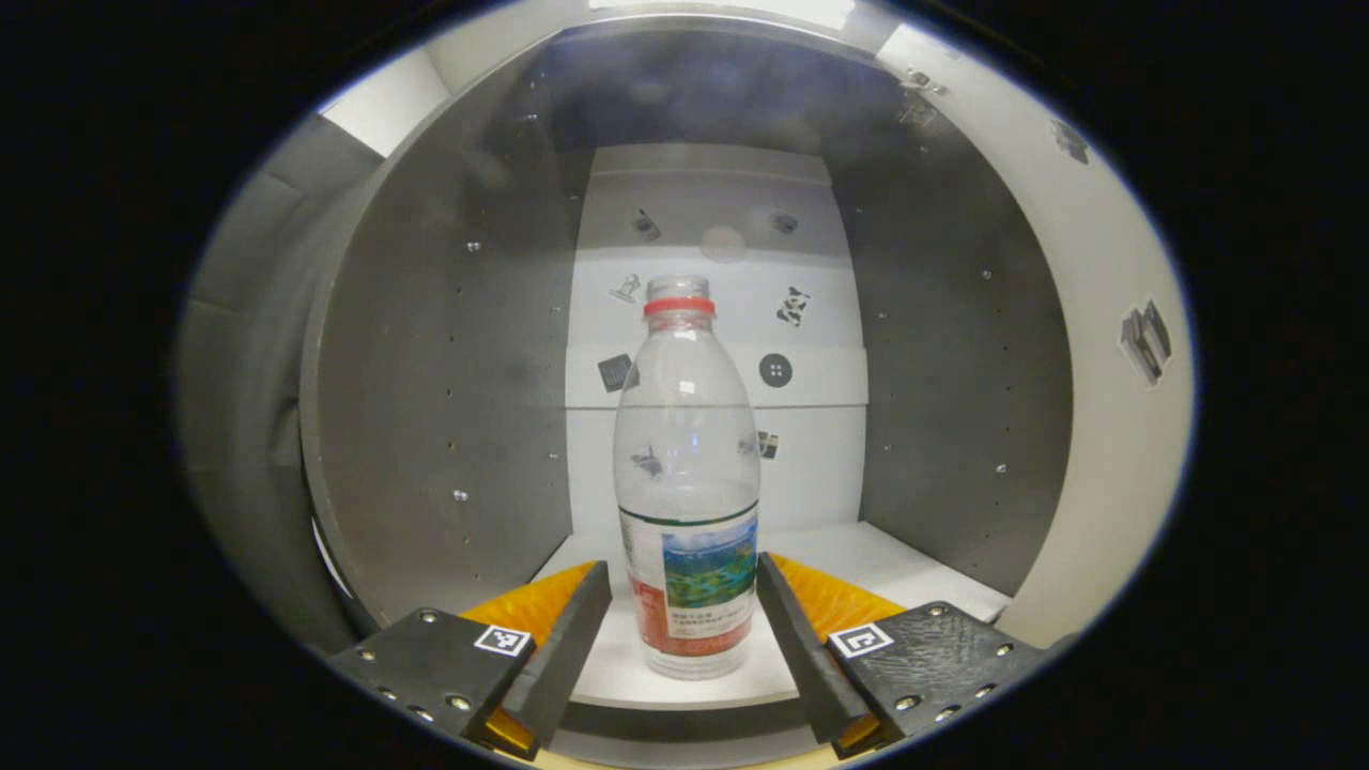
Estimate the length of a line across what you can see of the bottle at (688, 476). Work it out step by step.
True span ≈ 6.1 cm
Endpoints: (614, 481), (761, 472)
Apparent span = √((761 - 614)² + (481 - 472)²) = 147 px
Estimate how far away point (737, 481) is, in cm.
12.8
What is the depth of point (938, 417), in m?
0.25
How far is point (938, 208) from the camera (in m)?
0.21
